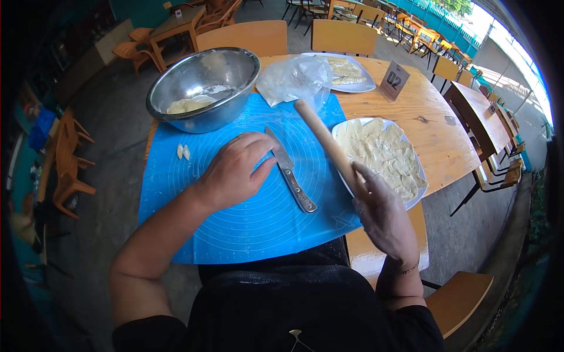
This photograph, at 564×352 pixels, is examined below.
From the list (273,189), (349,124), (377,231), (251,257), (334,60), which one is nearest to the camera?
(377,231)

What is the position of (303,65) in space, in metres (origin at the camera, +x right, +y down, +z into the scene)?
(0.040, -0.220, 0.294)

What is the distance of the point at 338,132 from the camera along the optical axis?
370 millimetres

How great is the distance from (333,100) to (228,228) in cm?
40.3

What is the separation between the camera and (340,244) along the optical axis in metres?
0.482

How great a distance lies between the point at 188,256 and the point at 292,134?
328mm

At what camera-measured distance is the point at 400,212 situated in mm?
198

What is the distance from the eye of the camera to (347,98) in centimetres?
44.8

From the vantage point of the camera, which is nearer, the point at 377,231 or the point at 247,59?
the point at 377,231

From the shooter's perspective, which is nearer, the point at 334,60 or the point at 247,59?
the point at 247,59

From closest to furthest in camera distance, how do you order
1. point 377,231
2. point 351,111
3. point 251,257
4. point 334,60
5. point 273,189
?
1. point 377,231
2. point 251,257
3. point 273,189
4. point 351,111
5. point 334,60

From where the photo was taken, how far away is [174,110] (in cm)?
35.5

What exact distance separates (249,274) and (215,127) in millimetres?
305

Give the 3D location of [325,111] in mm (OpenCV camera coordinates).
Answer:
(105, -171, 420)

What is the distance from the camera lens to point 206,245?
28.9 cm

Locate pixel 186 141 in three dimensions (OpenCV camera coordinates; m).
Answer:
(-0.225, -0.091, 0.373)

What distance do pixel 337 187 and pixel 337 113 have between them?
201mm

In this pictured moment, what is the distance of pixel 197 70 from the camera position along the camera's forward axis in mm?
404

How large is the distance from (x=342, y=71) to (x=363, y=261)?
646mm

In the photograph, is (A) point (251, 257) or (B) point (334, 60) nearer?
(A) point (251, 257)

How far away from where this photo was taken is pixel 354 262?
0.562 metres

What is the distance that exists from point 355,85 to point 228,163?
0.468 m

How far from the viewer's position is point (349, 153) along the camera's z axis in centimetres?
36.9
